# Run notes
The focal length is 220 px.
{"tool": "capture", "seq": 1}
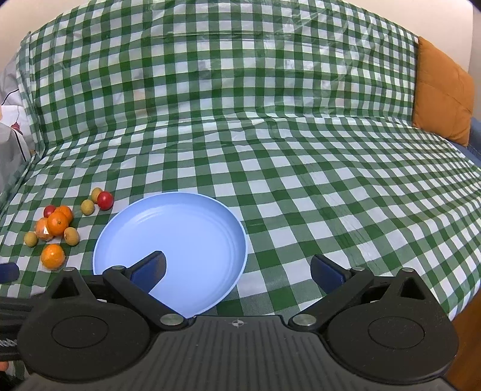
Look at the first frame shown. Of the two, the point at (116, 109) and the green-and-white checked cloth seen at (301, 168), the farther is the point at (116, 109).
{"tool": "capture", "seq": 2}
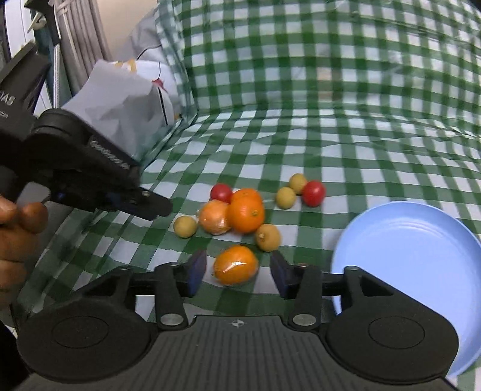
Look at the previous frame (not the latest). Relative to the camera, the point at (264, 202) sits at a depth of three hundred sixty-three millimetres.
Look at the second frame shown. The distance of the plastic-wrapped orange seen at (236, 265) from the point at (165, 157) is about two hundred seventy-seven millimetres.
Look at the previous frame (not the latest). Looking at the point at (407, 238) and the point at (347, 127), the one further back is the point at (347, 127).
